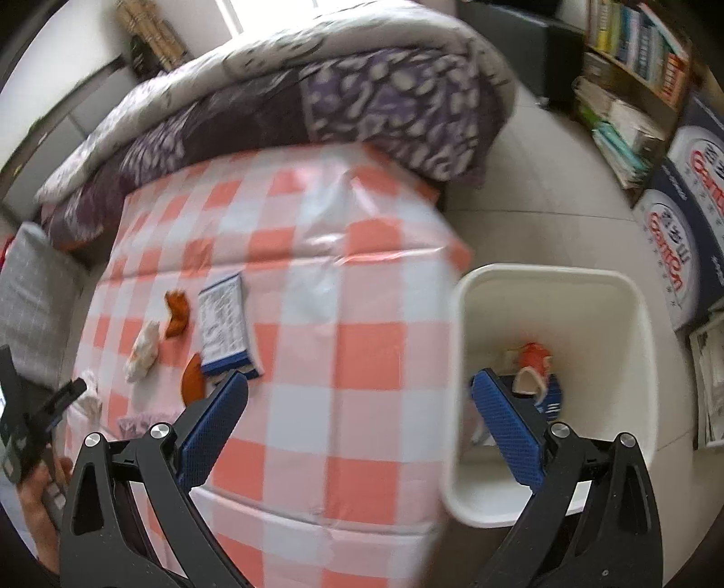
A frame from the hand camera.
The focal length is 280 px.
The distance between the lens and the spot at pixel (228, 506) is 18.0 centimeters.
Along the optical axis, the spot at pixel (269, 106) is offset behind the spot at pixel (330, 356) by 13.1 centimeters.
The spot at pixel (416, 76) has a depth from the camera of 30.6 centimeters.
